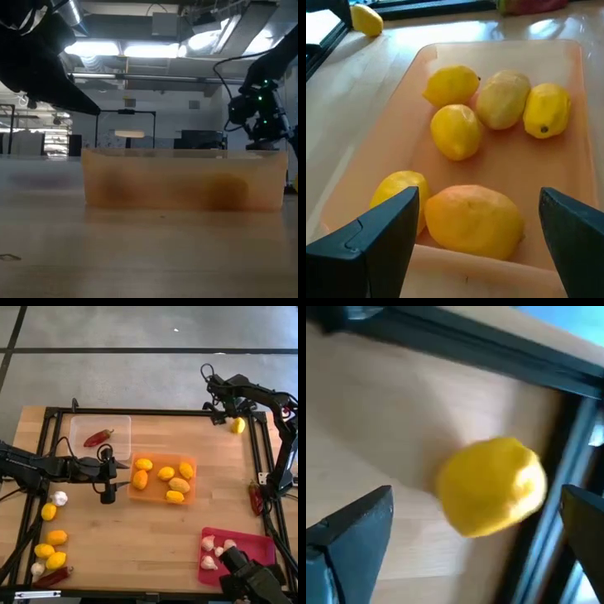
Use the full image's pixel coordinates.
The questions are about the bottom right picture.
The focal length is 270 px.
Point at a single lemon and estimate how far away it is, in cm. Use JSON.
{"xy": [492, 486], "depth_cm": 12.9}
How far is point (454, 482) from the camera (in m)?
0.139
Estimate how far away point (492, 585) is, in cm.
22.4
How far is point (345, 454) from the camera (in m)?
0.148
